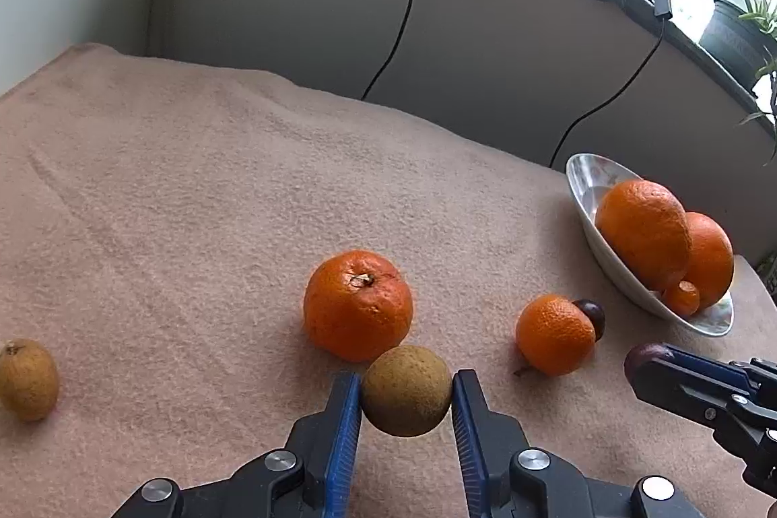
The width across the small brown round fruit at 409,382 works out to one inch.
